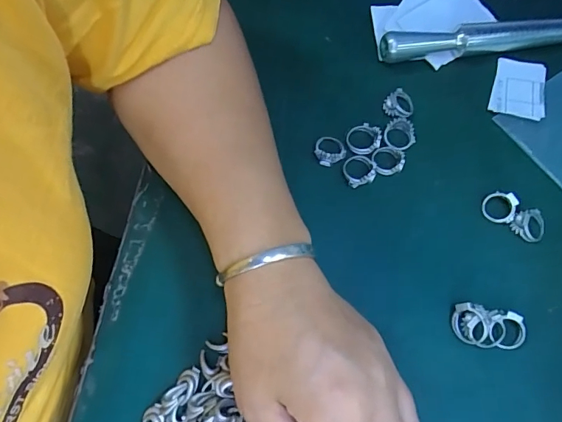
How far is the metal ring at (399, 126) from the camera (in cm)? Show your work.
Opposite edges: (399, 117), (399, 149)
Physical span ≈ 2.3 cm
Apparent span = 149 − 117 = 32 px
Focal length ≈ 430 px
Depth = focal length × physical span / apparent span = 430 × 2.3 / 32 = 30.9 cm
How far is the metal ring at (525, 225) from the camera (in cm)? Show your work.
Opposite edges: (509, 225), (544, 225)
Physical span ≈ 2.3 cm
Apparent span = 544 − 509 = 35 px
Depth = focal length × physical span / apparent span = 430 × 2.3 / 35 = 28.3 cm
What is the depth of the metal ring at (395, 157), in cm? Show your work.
Opposite edges: (371, 160), (405, 160)
Physical span ≈ 2.4 cm
Apparent span = 405 − 371 = 34 px
Depth = focal length × physical span / apparent span = 430 × 2.4 / 34 = 30.4 cm
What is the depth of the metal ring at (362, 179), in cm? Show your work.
Opposite edges: (344, 176), (374, 165)
Physical span ≈ 2.2 cm
Apparent span = √((374 − 344)² + (176 − 165)²) = 32 px
Depth = focal length × physical span / apparent span = 430 × 2.2 / 32 = 29.6 cm
